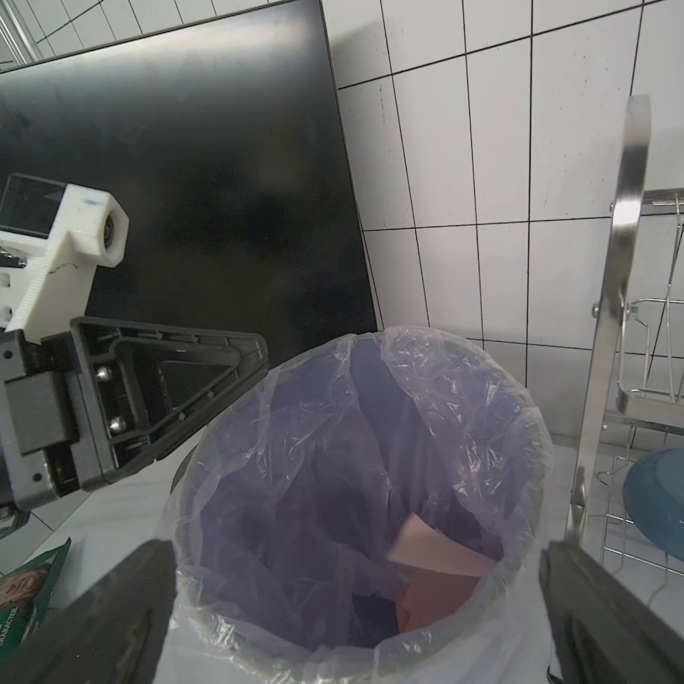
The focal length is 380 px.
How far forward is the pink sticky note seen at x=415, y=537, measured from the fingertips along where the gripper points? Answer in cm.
That'd be 21.4cm.
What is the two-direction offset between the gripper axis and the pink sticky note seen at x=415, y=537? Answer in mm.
Shift 56mm to the right and 266mm down.
